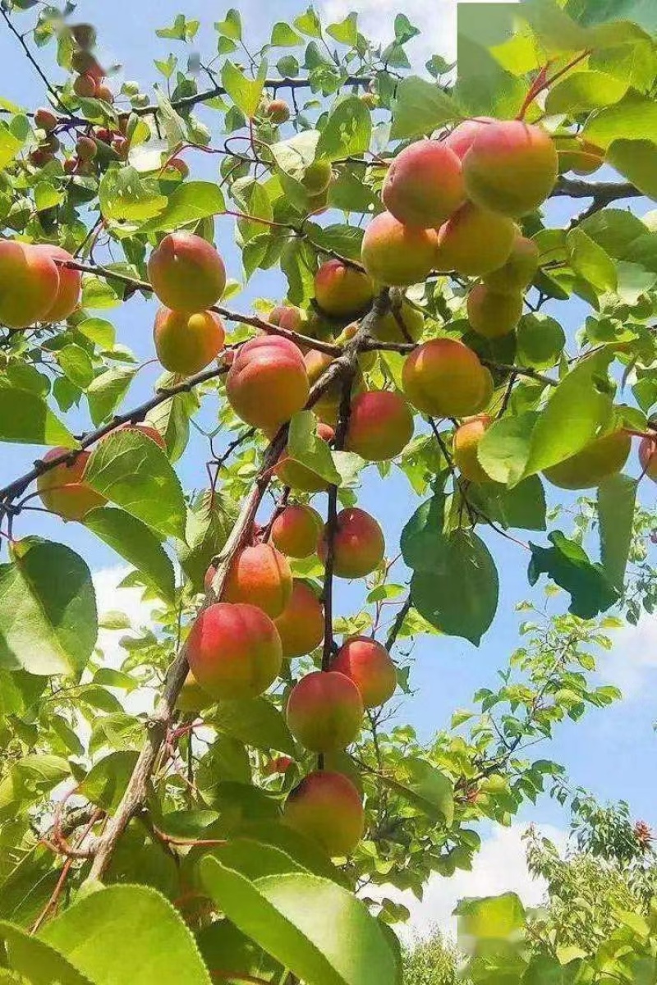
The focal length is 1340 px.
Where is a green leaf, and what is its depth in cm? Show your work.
Position in the image: (616, 525)
Edge pixels: (613, 587), (617, 474)
Apparent span = √((617 − 613)² + (587 − 474)²) = 113 px
True span ≈ 5.5 cm
Distance from the camera = focal length × true span ÷ apparent span = 1340 × 5.5 ÷ 113 = 65.2 cm
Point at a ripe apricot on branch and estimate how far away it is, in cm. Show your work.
Position in the image: (233, 651)
Edge pixels: (218, 602), (248, 698)
Apparent span = √((248 − 218)² + (698 − 602)²) = 101 px
True span ≈ 4.7 cm
Distance from the camera = focal length × true span ÷ apparent span = 1340 × 4.7 ÷ 101 = 62.4 cm
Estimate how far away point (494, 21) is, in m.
0.59
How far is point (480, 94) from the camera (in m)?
0.62
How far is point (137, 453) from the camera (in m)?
0.61
